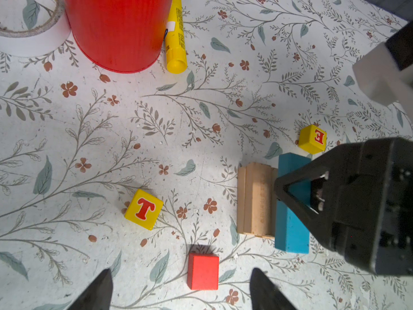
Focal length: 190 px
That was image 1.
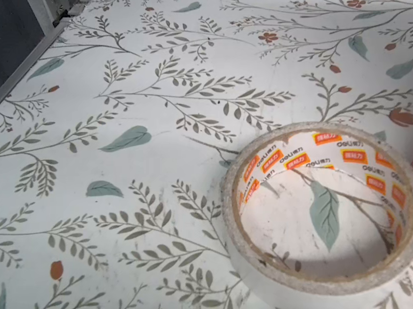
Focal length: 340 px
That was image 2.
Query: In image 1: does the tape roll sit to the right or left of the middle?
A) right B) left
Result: B
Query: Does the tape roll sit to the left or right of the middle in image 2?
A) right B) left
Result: A
